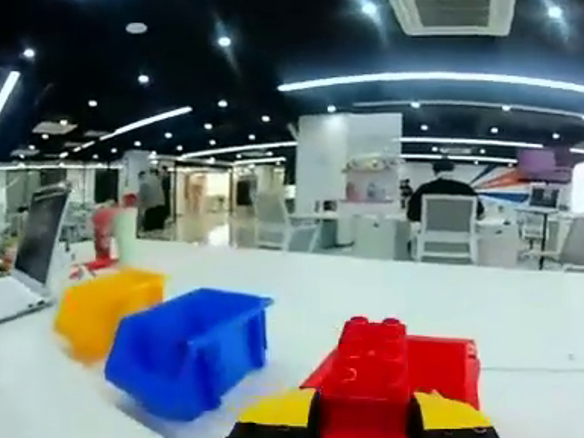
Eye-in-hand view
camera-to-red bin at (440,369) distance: 0.2 m
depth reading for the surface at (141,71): 3.6 m
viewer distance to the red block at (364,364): 0.1 m
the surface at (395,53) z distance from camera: 3.1 m
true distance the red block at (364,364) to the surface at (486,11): 2.7 m
